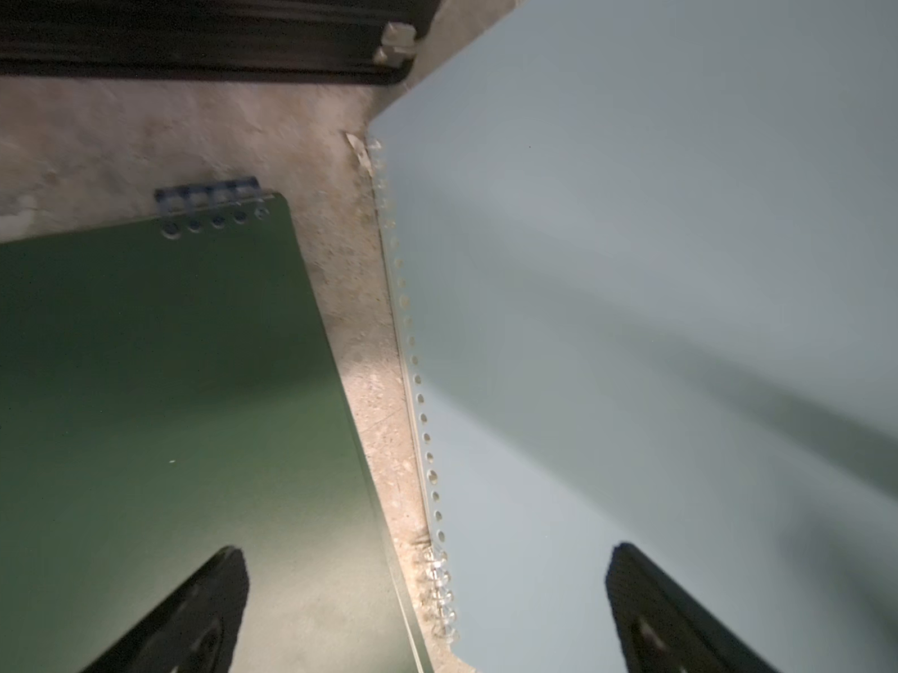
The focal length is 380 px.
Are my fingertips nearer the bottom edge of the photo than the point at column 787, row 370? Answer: Yes.
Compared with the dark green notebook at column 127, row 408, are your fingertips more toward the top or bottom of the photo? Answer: Bottom.
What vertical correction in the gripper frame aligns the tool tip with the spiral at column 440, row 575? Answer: Down by 10.8 centimeters.
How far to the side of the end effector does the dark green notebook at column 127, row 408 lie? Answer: Left by 12.7 centimeters.
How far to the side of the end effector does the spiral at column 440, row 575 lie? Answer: Right by 0.8 centimeters.
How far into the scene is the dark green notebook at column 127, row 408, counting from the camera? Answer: 16.0 centimeters.
